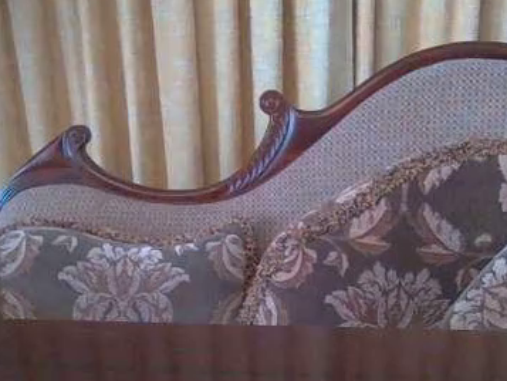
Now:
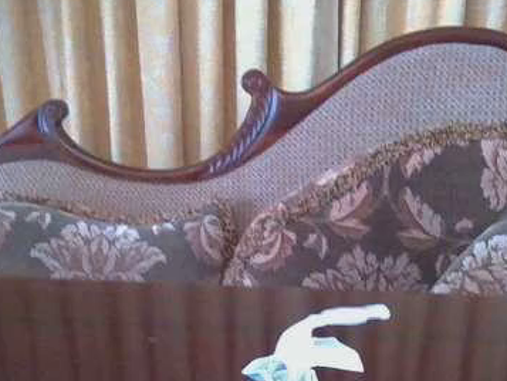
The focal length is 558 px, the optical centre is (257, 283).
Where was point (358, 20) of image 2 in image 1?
[373, 37]
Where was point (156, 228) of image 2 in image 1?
[179, 248]
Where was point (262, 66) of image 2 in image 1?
[278, 85]
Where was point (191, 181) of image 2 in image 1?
[211, 200]
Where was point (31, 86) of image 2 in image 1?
[54, 109]
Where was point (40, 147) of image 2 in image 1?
[64, 171]
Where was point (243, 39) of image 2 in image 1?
[259, 59]
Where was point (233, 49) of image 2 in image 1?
[250, 69]
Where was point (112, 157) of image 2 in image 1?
[134, 177]
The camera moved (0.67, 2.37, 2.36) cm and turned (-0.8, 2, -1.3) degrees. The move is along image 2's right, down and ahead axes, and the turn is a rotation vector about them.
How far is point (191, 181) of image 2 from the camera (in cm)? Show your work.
Same point in image 1: (211, 200)
Lens distortion: small
Corrected for the turn = (211, 200) rotated by (0.8, -2, 1.3) degrees = (193, 190)
Parallax in y = 190 − 181 = 9 px, too small to triangulate
Depth by eye ≈ 153.6 cm
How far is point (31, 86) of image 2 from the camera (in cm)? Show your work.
Same point in image 1: (54, 109)
Lens distortion: small
Corrected for the turn = (54, 109) rotated by (0.8, -2, 1.3) degrees = (35, 93)
Parallax in y = 93 − 86 = 7 px, too small to triangulate
Depth by eye ≈ 203.9 cm
